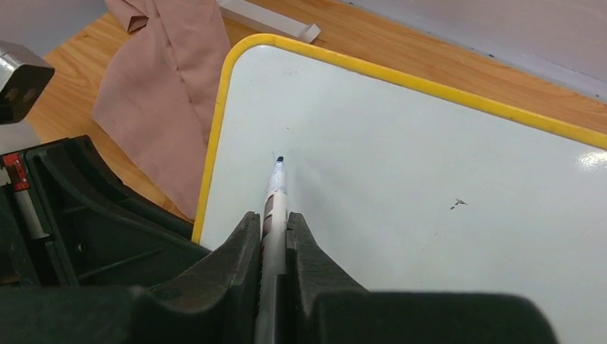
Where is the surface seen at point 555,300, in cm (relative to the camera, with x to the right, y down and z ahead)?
(11.6, 5.9, 18.1)

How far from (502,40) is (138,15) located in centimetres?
51.4

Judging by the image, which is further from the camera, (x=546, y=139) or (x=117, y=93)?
(x=117, y=93)

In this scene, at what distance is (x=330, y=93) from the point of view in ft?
0.629

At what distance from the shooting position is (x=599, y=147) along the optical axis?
0.160 meters

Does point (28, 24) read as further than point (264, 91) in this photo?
Yes

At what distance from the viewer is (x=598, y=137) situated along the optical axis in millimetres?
159

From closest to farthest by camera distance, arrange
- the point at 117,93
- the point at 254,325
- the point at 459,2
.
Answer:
the point at 254,325 → the point at 117,93 → the point at 459,2

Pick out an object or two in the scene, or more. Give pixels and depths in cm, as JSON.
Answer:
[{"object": "white bracket", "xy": [260, 15], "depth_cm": 56.5}, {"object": "marker", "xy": [275, 207], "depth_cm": 15.1}]

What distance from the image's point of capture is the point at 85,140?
24.9 centimetres

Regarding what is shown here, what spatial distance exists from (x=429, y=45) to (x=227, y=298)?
563mm

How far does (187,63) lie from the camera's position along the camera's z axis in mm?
318

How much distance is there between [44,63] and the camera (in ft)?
0.735

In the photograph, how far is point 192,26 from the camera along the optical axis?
0.299 metres

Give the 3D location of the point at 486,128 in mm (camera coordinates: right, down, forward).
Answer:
(80, -19, 172)

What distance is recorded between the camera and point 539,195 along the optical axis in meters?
0.172

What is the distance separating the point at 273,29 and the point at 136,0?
0.674 ft

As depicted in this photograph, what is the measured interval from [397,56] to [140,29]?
0.378 meters
